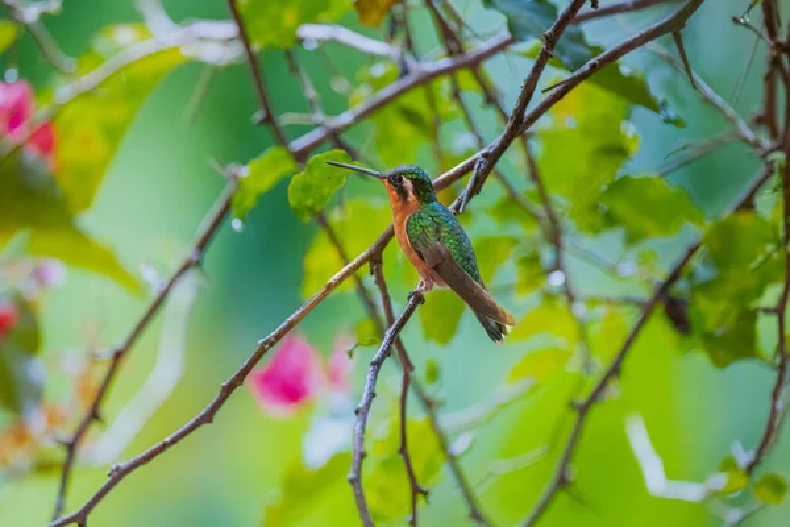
d(the hummingbird at (x=437, y=244), the point at (x=303, y=5)) - 8.2 inches
distance from camera to the hummingbird - 20.0 inches
the point at (x=415, y=191) camera distance - 21.7 inches
camera range to the point at (x=747, y=323) - 26.1 inches
